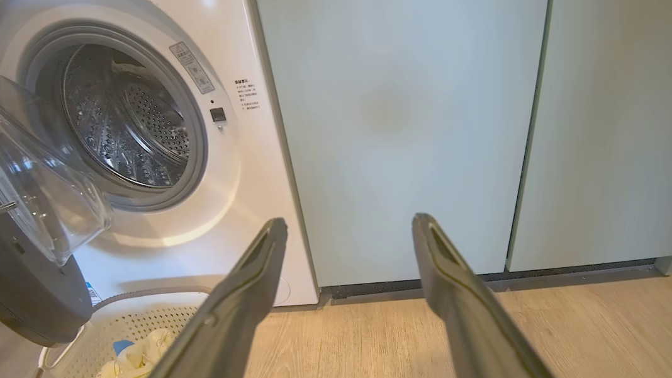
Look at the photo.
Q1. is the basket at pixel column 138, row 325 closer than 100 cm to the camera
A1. yes

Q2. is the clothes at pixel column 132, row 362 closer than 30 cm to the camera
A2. no

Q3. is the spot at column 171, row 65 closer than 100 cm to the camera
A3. yes

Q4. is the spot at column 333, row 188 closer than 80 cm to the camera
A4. yes

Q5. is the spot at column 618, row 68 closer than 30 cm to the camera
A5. no

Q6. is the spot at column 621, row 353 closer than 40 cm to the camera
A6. no

